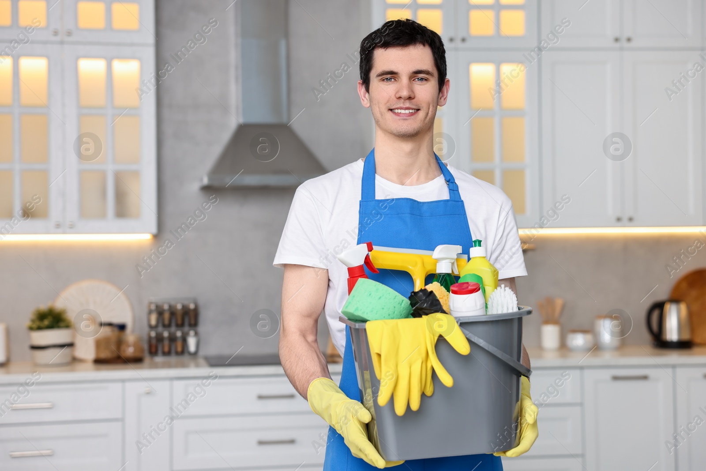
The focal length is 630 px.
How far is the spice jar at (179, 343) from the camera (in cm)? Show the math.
Edges: (179, 329), (179, 354)
Physical size ≈ 11.6 cm
Size in the image = 354 − 329 = 25 px
Distance = focal length × physical size ÷ size in the image = 630 × 11.6 ÷ 25 = 292.3 cm
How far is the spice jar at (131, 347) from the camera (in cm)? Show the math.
Edges: (131, 334), (131, 362)
Physical size ≈ 12.0 cm
Size in the image = 362 − 334 = 28 px
Distance = focal length × physical size ÷ size in the image = 630 × 12.0 ÷ 28 = 270.0 cm
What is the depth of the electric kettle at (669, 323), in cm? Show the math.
Edges: (669, 299), (669, 348)
Physical size ≈ 21.9 cm
Size in the image = 348 − 299 = 49 px
Distance = focal length × physical size ÷ size in the image = 630 × 21.9 ÷ 49 = 281.6 cm
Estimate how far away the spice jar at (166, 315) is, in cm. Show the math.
Edges: (166, 302), (167, 327)
Physical size ≈ 11.4 cm
Size in the image = √((167 − 166)² + (327 − 302)²) = 25 px
Distance = focal length × physical size ÷ size in the image = 630 × 11.4 ÷ 25 = 287.3 cm
